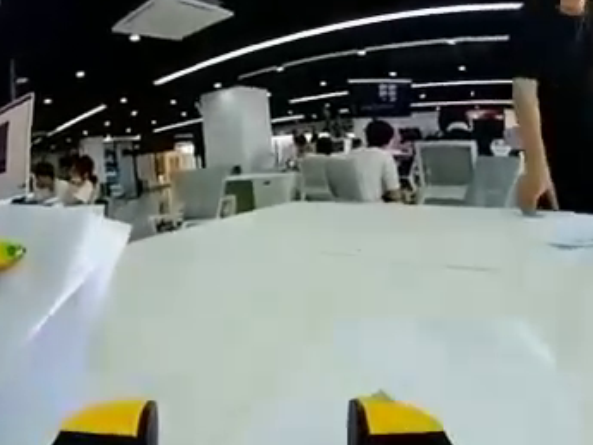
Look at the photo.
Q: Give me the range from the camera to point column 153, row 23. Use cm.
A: 294.7 centimeters.
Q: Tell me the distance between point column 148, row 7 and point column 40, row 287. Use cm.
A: 327.6 centimeters.
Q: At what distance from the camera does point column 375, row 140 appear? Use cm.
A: 259.1 centimeters.
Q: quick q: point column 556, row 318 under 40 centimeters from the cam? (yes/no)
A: Yes.
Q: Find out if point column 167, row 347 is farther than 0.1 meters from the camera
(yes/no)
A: Yes.
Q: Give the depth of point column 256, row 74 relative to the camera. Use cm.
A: 556.9 centimeters.
